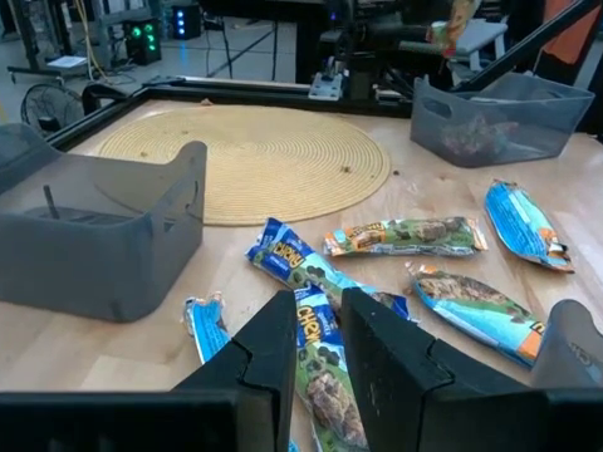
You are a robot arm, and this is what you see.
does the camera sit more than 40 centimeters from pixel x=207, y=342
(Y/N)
N
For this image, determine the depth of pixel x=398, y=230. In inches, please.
approx. 13.2 inches
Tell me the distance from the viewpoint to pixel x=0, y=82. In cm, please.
approx. 357.8 centimeters
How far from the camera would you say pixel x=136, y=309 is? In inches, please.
approx. 10.2 inches
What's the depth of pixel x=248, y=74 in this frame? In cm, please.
approx. 337.7 centimeters
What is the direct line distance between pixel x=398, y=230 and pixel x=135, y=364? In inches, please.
approx. 8.6 inches
